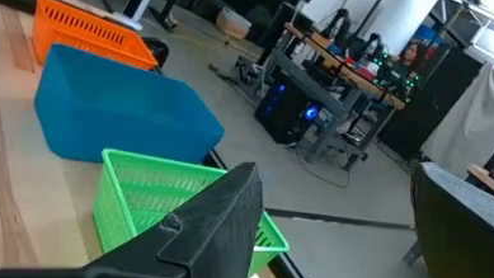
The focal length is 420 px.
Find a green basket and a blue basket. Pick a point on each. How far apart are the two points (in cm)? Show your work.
Green basket: pixel (146, 185), depth ~ 37.6 cm
Blue basket: pixel (100, 123), depth ~ 38.9 cm
Offset across the image ~ 7.4 cm
Depth offset = 38.9 - 37.6 = 1.3 cm
Distance = sqrt(offset across the image**2 + depth offset**2) = sqrt(7.4**2 + 1.3**2) = 7.5 cm
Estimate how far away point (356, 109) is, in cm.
390.6
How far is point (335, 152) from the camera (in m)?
4.23
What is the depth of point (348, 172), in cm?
400.2
